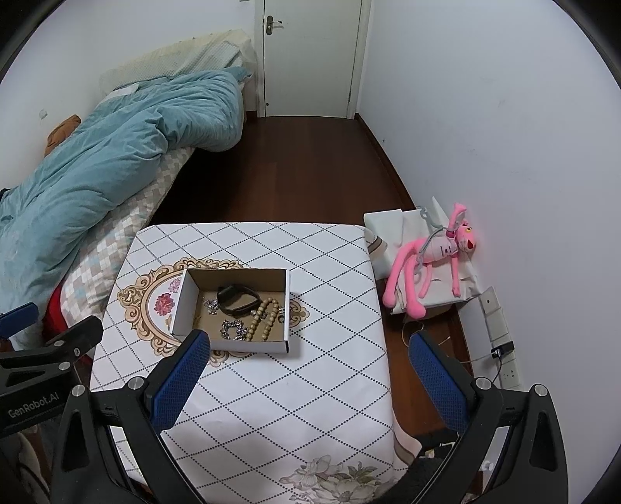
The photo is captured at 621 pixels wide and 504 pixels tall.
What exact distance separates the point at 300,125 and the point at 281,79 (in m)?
0.496

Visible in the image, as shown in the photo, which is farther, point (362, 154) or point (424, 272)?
point (362, 154)

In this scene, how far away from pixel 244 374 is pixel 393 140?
1.517 m

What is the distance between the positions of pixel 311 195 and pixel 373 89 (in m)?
1.134

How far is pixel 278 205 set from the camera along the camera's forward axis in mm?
1233

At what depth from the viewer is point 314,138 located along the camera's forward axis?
5.632 ft

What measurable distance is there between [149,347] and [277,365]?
0.244 metres

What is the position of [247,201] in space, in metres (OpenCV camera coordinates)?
(-0.336, -0.342, 1.244)

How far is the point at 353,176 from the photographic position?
1.436m

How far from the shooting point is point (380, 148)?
5.091ft

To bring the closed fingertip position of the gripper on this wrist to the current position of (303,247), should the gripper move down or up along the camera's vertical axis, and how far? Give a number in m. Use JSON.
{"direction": "up", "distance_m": 0.071}

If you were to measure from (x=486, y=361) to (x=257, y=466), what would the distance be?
0.781 metres

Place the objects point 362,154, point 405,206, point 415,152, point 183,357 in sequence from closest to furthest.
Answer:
point 183,357, point 415,152, point 405,206, point 362,154

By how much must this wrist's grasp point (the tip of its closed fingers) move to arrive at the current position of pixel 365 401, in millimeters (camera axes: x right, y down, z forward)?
(90, 182, 199)

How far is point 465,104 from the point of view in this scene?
1.959ft

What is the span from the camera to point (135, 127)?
0.493 metres

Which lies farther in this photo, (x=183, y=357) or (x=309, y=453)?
(x=309, y=453)

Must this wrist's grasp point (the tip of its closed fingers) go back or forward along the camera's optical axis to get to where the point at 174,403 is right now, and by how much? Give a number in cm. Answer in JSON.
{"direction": "back", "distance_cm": 6.2}

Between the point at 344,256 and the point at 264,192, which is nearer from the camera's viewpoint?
the point at 344,256

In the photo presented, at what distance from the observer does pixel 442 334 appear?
839mm

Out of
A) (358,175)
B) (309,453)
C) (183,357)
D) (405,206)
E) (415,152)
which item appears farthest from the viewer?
(358,175)

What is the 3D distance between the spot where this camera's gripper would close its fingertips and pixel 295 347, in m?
0.271

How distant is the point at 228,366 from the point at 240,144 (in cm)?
173.1

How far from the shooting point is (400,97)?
1.096 m

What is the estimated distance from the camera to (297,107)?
1.924 m

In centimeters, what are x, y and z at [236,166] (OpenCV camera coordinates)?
(-47.2, -64.1, 143.6)

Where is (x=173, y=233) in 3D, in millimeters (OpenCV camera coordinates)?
(-325, -74, 507)
